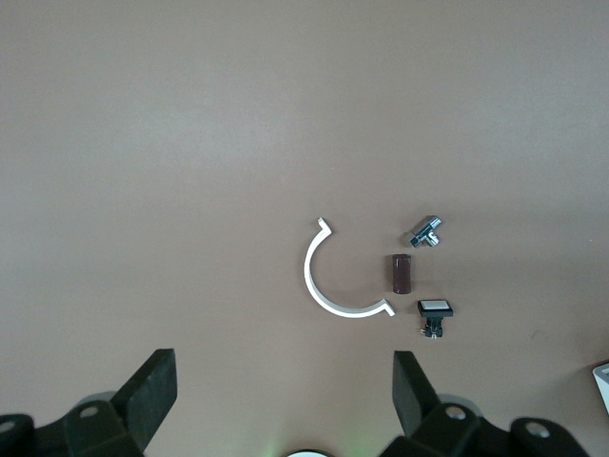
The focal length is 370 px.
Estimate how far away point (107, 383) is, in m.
0.700
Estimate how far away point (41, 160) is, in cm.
63.0
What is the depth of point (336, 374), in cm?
66.0
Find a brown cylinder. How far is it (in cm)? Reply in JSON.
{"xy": [401, 259], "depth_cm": 58.9}
